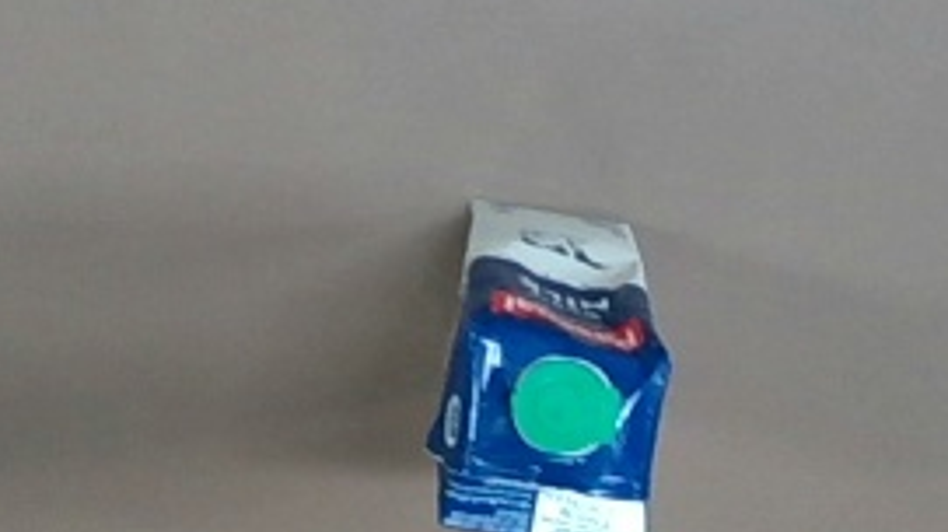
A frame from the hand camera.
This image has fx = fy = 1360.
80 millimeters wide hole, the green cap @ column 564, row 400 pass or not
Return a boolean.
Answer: true
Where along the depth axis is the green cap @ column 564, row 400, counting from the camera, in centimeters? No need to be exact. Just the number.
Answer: 45
